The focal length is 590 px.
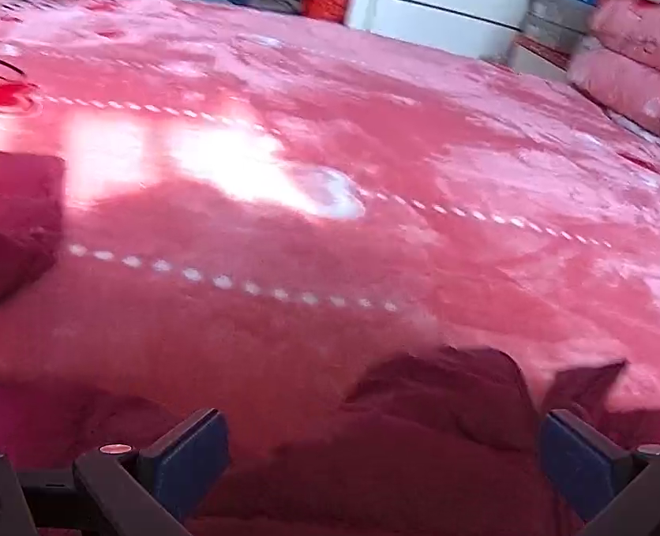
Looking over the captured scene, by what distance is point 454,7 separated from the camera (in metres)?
1.913

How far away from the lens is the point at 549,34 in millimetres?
1838

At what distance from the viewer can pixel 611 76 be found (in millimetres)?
1111

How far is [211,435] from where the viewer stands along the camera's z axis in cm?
12.6

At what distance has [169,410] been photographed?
19.2cm

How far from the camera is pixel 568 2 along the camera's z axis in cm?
174.4

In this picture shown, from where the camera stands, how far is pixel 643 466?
89 mm
